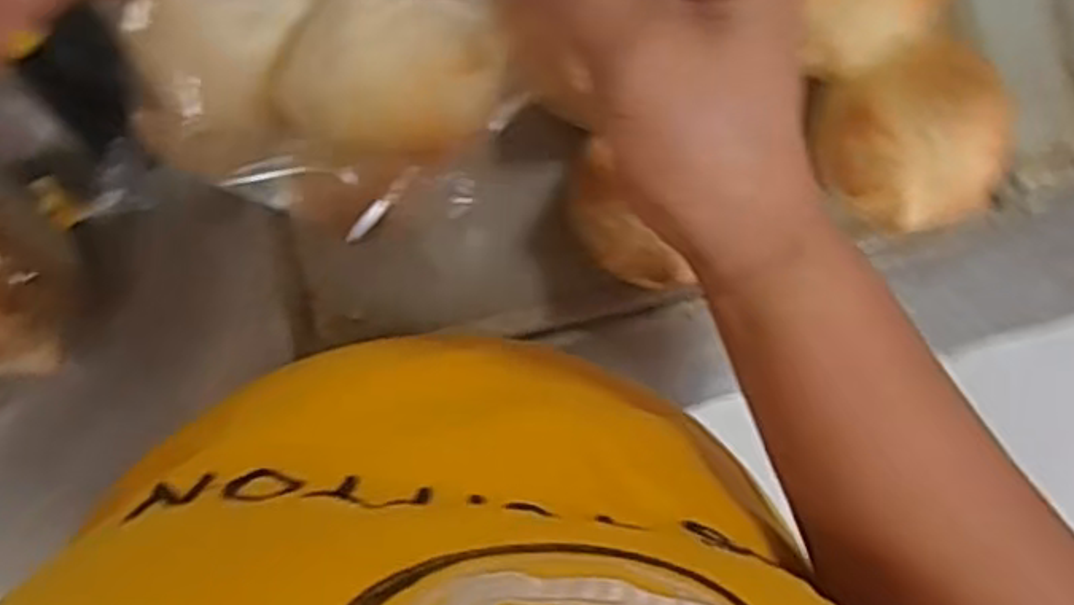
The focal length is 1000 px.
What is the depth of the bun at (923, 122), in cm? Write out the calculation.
Edge pixels: (808, 133), (1014, 133)
Real span ≈ 8.8 cm
Apparent span = 1014 - 808 = 206 px
Depth = focal length × real span / apparent span = 1000 × 8.8 / 206 = 42.7 cm
